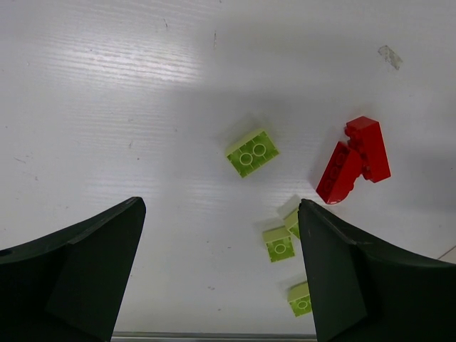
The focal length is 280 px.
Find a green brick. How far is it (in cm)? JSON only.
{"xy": [251, 152], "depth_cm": 28.1}
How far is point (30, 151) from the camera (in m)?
0.284
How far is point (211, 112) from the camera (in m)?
0.283
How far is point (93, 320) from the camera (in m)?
0.098
